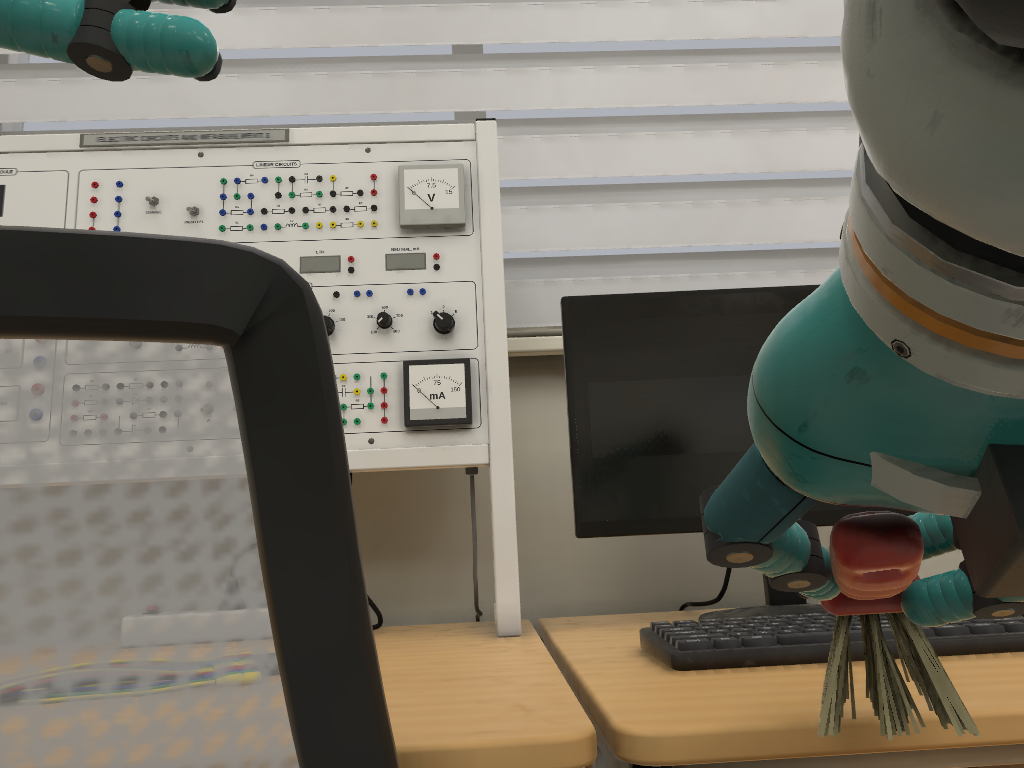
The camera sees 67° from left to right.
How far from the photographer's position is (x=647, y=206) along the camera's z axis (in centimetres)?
118.9

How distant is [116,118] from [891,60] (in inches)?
51.79

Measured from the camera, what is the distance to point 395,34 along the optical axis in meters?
1.235

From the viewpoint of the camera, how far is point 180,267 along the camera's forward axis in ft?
1.030

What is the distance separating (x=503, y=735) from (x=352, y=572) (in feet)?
0.482

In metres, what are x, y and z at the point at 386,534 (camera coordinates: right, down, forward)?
(-0.184, 0.220, 1.131)

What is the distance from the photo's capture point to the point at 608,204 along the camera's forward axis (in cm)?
118.6

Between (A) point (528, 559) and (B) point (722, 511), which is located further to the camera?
(A) point (528, 559)

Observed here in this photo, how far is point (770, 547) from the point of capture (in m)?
0.230

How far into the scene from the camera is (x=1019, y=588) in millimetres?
152

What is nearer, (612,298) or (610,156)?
(612,298)

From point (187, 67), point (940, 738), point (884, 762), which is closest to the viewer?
point (187, 67)

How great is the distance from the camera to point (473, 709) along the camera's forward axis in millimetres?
493

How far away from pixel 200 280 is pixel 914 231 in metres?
0.271

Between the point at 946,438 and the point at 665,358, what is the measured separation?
78.3 centimetres

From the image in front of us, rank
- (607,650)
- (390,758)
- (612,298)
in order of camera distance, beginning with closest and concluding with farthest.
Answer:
(390,758) < (607,650) < (612,298)

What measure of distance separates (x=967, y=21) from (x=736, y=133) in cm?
120.4

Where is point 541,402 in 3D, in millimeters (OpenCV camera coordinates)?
(45, 28, 1179)

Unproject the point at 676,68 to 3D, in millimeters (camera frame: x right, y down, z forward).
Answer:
(264, -506, 1240)

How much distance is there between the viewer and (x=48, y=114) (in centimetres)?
118.6

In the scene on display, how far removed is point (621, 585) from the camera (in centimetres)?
112.8

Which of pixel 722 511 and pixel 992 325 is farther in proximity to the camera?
pixel 722 511

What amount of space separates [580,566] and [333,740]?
808 millimetres
